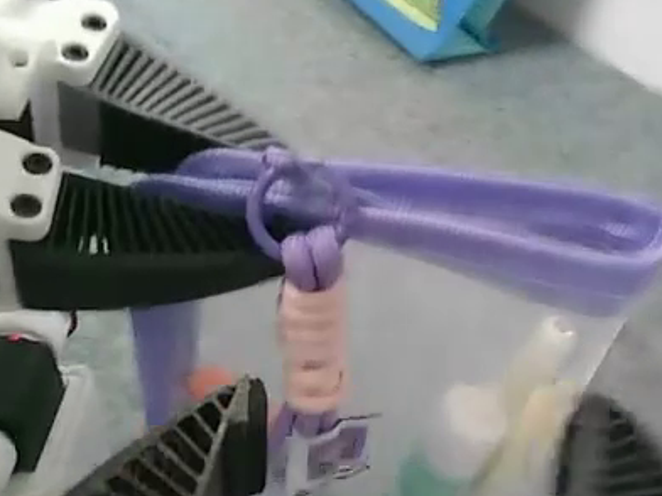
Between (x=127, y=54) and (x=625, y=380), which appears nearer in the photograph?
(x=127, y=54)

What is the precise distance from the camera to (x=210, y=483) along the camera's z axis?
10.2 cm

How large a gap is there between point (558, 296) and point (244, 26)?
0.526m

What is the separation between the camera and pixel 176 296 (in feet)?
0.534

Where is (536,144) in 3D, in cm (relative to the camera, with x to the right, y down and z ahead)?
(14.5, -7.3, 53.8)

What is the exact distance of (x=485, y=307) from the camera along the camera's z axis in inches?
6.78

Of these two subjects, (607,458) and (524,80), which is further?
(524,80)

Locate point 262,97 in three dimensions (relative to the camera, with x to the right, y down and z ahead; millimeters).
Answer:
(-51, -112, 564)

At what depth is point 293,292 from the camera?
0.163m

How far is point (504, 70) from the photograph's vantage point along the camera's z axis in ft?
1.995

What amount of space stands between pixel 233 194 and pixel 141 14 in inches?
20.83

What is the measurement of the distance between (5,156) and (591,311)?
128 mm

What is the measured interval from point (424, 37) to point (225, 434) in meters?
0.532

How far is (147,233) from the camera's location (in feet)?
0.532

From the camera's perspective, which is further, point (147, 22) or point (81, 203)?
point (147, 22)

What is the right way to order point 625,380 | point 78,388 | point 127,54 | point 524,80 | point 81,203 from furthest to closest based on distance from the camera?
1. point 524,80
2. point 625,380
3. point 78,388
4. point 127,54
5. point 81,203

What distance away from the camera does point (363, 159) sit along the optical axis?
1.692 ft

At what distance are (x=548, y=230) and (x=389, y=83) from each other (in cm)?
43.8

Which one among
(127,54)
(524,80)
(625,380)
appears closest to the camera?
(127,54)

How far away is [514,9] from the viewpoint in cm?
68.7

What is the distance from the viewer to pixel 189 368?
0.217 m

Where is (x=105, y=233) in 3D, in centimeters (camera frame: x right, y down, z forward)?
(-4.8, -0.3, 16.1)

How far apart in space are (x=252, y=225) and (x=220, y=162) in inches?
0.76
